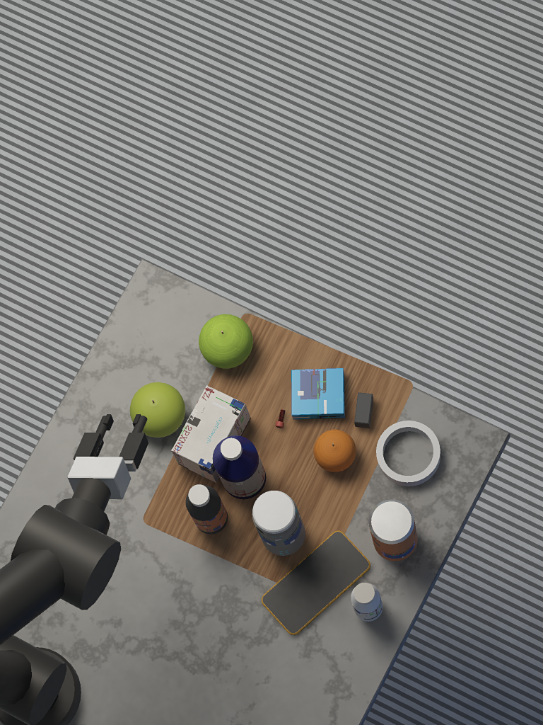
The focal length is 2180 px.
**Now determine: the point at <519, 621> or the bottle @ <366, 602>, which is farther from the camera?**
the point at <519, 621>

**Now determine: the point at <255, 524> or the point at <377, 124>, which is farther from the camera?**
the point at <377, 124>

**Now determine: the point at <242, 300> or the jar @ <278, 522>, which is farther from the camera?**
the point at <242, 300>

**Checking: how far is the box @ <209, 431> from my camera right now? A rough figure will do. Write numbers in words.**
eleven feet

